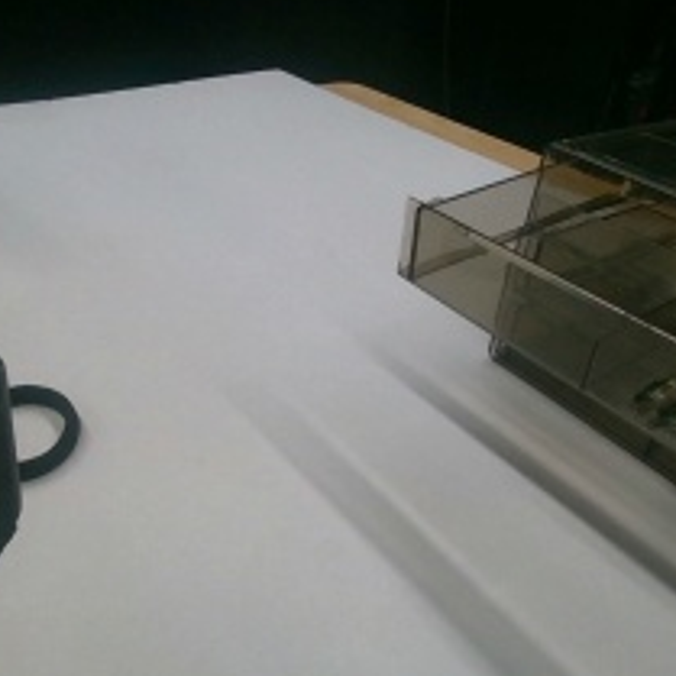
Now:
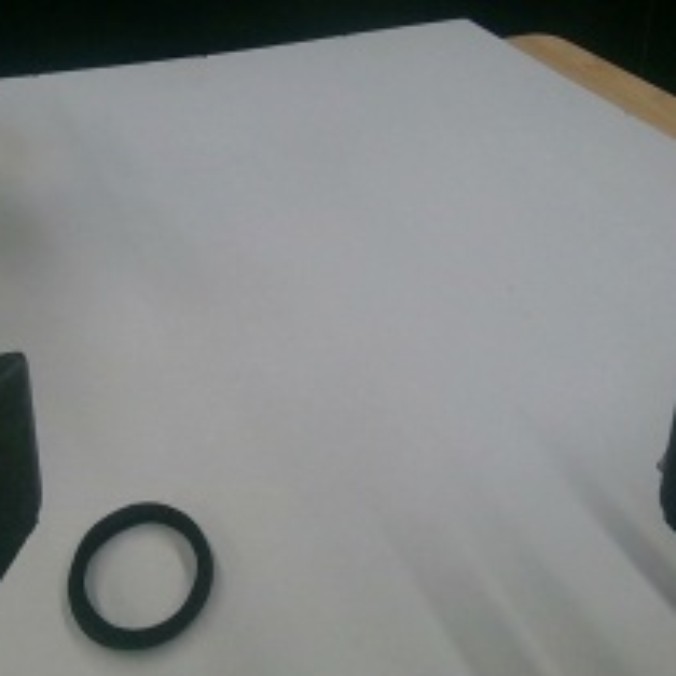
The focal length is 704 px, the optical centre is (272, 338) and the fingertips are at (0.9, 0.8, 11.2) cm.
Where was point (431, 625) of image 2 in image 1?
[261, 443]
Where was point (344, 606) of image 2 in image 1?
[190, 438]
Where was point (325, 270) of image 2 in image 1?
[166, 239]
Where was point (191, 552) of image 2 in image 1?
[59, 417]
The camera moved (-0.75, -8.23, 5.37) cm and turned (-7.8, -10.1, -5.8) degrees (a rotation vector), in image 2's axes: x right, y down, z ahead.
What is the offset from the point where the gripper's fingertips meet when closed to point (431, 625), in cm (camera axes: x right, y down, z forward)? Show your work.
Match in image 1: (261, 443)
Lens distortion: small
With the camera's turn undone = (261, 443) rotated by (7.8, 10.1, 5.8) degrees = (380, 352)
Parallax in y = 352 - 625 = -273 px
Pixels from centre = 352 - 338 = 14 px
Depth = (focal length * move down - pixels from centre * move ahead) / parallax = (704 * (-8.23) - 14 * 5.37) / (-273) = (-5793.92 - 75.18) / (-273) = -5869.1 / (-273) = 21.5 cm
Right of the camera = (x - centre x) * depth / focal length = (431 - 272) * 21.5 / 704 = 4.9 cm
Down from the camera = (y - centre y) * depth / focal length = (625 - 338) * 21.5 / 704 = 8.8 cm
From the fingertips = (right, down, depth) - fingertips = (4.9, 8.8, 21.5) - (0.9, 0.8, 11.2) = (4.0, 8.0, 10.3) cm
Is that point where the fingertips would close? no
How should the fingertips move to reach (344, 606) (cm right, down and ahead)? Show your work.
Match in image 1: (190, 438)
Lens distortion: small
With the camera's turn undone = (190, 438) rotated by (7.8, 10.1, 5.8) degrees = (310, 339)
Parallax in y = 339 - 606 = -267 px
Pixels from centre = 339 - 338 = 1 px
Depth = (focal length * move down - pixels from centre * move ahead) / parallax = (704 * (-8.23) - 1 * 5.37) / (-267) = (-5793.92 - 5.37) / (-267) = -5799.29 / (-267) = 21.7 cm
Right of the camera = (x - centre x) * depth / focal length = (344 - 272) * 21.7 / 704 = 2.2 cm
Down from the camera = (y - centre y) * depth / focal length = (606 - 338) * 21.7 / 704 = 8.3 cm
From the fingertips = (right, down, depth) - fingertips = (2.2, 8.3, 21.7) - (0.9, 0.8, 11.2) = (1.3, 7.5, 10.5) cm
Is that point where the fingertips would close? no
